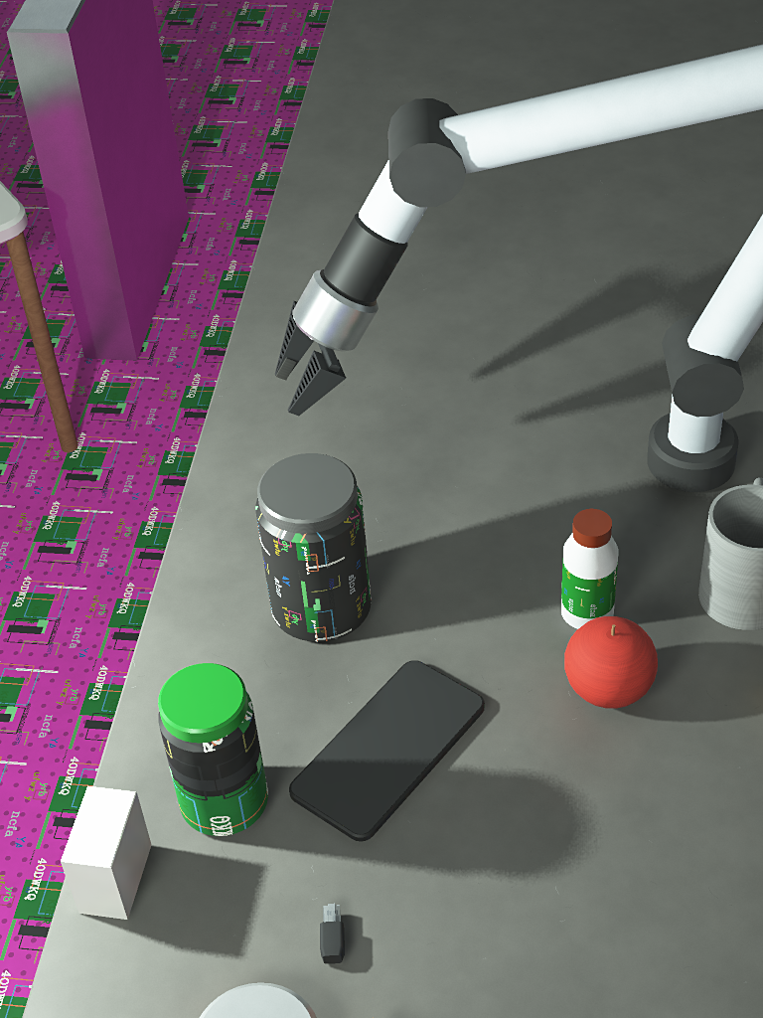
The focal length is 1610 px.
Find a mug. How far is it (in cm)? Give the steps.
Location: (733, 563)
Opposite edges: (730, 488), (730, 626)
Size in the image = 626 - 488 = 138 px
Actual size: about 11.2 cm
Distance = focal length * actual size / size in the image = 1610 * 11.2 / 138 = 130.7 cm
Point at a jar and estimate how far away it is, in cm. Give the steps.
Location: (213, 749)
Opposite edges: (168, 760), (257, 738)
Size in the image = sqrt((257 - 168)^2 + (760 - 738)^2) = 92 px
Actual size: about 6.5 cm
Distance = focal length * actual size / size in the image = 1610 * 6.5 / 92 = 113.8 cm
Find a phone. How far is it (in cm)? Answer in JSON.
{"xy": [386, 750], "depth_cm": 122.2}
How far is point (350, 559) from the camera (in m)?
1.253
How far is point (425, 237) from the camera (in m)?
1.692
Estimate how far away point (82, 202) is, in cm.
257.3
